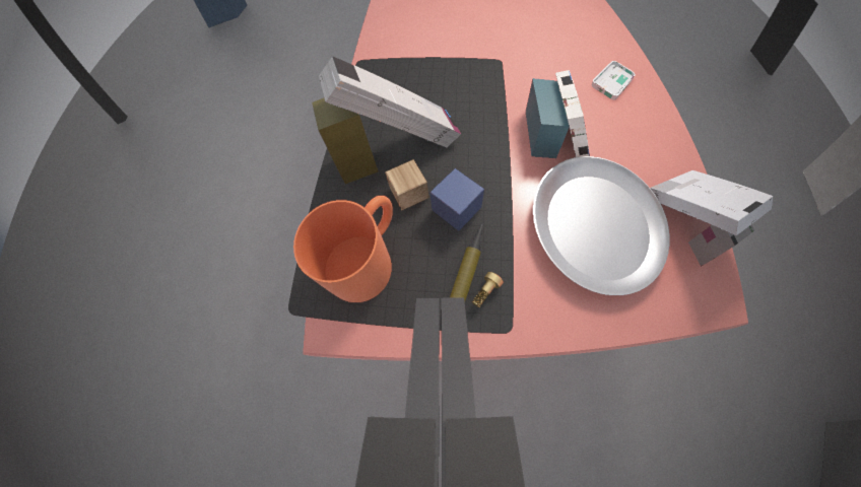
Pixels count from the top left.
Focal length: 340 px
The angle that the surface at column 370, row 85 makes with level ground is 48 deg.
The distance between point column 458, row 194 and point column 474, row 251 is 6 centimeters.
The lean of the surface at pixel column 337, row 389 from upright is 90 deg.
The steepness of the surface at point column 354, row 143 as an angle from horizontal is 90 deg.
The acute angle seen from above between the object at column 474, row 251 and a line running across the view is 70 deg.
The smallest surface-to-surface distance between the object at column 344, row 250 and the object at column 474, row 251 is 7 centimeters.
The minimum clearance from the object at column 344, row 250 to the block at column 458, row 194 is 4 centimeters.
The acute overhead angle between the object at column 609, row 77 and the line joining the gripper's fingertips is 46 deg.
